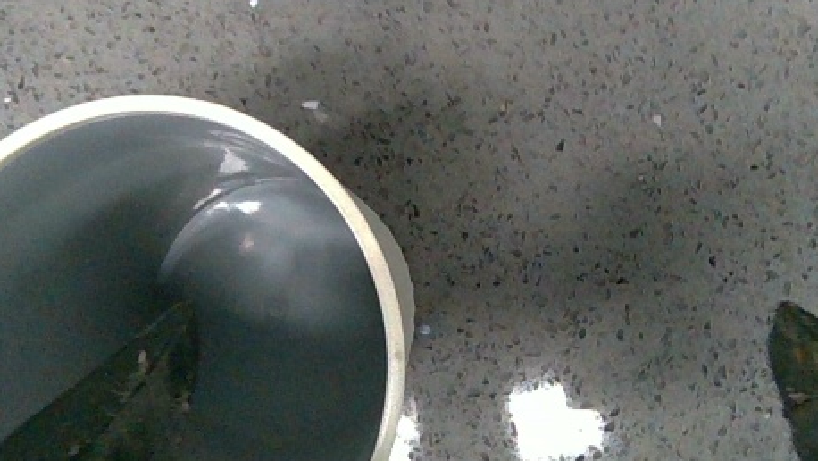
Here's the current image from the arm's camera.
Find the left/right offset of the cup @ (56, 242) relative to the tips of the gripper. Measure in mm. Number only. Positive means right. -77
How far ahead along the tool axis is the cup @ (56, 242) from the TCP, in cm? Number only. 3.5
